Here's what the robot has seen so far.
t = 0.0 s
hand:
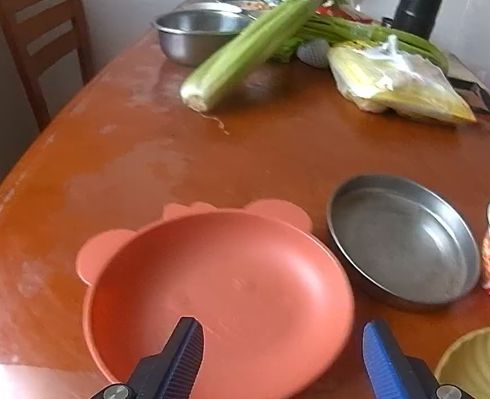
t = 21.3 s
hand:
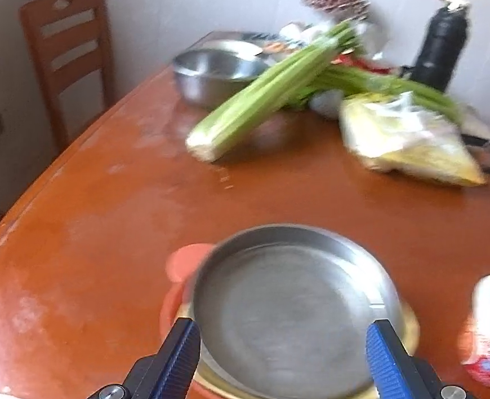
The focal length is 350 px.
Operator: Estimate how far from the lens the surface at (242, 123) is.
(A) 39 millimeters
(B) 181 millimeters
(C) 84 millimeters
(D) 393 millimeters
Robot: (D)
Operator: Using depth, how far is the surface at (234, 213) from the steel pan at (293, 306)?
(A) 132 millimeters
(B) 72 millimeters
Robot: (A)
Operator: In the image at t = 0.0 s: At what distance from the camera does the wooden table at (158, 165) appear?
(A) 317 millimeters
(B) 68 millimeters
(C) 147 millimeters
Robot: (A)
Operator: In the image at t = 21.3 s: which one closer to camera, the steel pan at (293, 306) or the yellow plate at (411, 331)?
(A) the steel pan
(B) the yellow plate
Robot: (B)
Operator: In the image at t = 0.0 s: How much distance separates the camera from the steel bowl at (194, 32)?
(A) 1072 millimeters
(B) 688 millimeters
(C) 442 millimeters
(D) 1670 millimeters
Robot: (C)
